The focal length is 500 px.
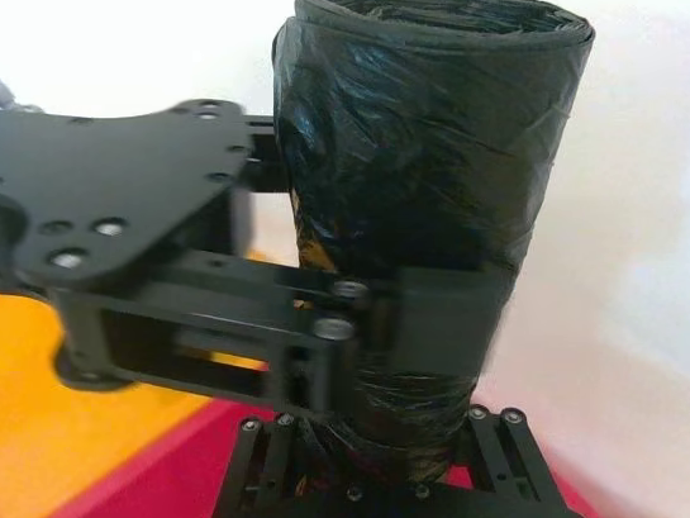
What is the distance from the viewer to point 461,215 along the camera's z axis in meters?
0.09

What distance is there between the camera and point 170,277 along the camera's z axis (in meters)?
0.09

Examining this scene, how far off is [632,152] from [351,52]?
0.13 meters

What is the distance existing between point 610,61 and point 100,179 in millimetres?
153

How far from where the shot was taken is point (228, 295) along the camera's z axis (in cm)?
8.9

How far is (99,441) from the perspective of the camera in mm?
318

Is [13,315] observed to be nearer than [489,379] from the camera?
No

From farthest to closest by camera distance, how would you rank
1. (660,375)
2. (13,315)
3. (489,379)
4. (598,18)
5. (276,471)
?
(13,315) → (489,379) → (660,375) → (598,18) → (276,471)

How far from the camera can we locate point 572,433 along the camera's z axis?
0.771ft

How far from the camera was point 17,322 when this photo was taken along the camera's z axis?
0.35 m

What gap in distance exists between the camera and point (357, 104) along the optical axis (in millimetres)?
79

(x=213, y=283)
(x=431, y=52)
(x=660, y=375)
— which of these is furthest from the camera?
(x=660, y=375)

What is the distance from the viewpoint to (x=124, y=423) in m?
0.33

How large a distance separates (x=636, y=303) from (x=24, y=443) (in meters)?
0.36

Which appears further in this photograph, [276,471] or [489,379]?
[489,379]

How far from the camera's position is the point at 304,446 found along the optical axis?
0.13 metres

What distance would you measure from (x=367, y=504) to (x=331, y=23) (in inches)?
3.72

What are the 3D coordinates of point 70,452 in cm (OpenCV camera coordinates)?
(-17.3, 12.2, 31.3)

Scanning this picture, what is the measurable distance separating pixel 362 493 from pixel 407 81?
86mm

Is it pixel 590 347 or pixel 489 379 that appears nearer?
pixel 590 347

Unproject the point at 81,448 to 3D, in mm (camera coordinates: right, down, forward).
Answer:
(-167, 121, 315)

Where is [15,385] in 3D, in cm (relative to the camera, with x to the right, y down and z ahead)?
(-23.0, 8.9, 34.9)

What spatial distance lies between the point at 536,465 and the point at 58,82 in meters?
0.53
